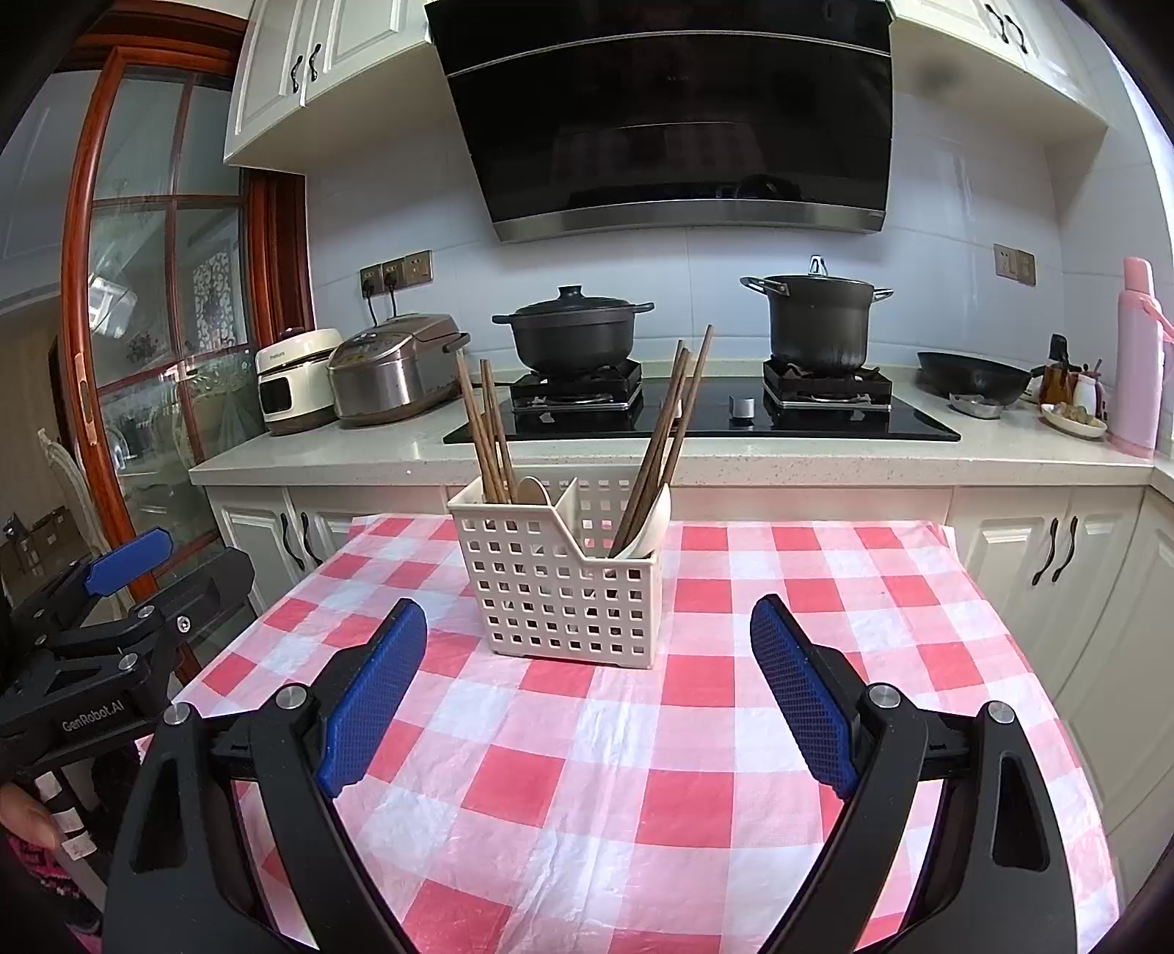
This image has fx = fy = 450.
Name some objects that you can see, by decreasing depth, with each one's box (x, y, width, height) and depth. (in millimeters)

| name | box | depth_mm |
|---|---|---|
| white rice cooker | [256, 329, 87, 106] | 911 |
| silver rice cooker | [328, 314, 142, 112] | 848 |
| black cooking pot | [492, 285, 163, 93] | 734 |
| black gas stove | [444, 361, 516, 83] | 691 |
| black cooking pot | [740, 256, 154, 120] | 644 |
| wooden chopstick | [456, 349, 47, 154] | 365 |
| wooden chopstick | [609, 341, 80, 216] | 342 |
| beige plastic utensil basket | [448, 465, 214, 204] | 328 |
| white spoon | [616, 485, 55, 74] | 314 |

